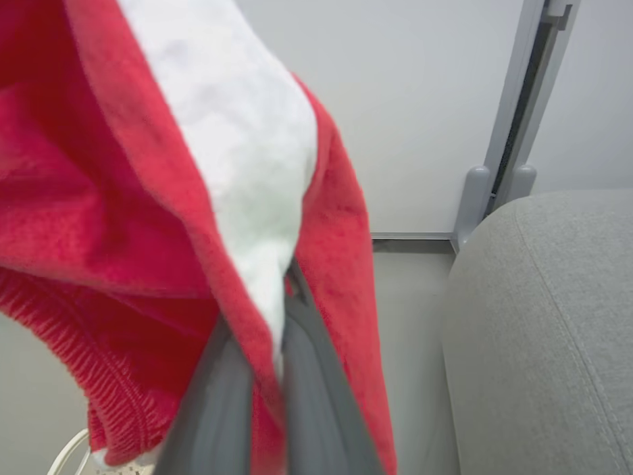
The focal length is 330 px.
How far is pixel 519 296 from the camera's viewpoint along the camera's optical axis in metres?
0.327

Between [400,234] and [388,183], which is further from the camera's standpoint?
[400,234]

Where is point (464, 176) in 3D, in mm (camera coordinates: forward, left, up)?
(683, -286, 120)

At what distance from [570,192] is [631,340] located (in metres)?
0.221

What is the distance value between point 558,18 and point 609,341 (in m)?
0.491

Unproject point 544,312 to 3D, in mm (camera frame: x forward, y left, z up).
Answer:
(298, -191, -63)

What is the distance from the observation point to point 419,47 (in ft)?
1.773

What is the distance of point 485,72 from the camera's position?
560 millimetres

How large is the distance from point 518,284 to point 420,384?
1.069 ft

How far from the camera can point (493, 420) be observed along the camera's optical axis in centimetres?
31.3

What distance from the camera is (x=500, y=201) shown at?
70.5cm

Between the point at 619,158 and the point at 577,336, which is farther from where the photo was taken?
the point at 619,158

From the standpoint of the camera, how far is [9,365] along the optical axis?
2.007 ft

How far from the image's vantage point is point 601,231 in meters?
0.335

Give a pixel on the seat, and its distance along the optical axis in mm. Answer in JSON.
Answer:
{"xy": [571, 334], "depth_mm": 272}

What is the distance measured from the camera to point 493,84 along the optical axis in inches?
22.51

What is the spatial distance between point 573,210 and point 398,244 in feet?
1.652

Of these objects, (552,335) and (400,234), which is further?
(400,234)
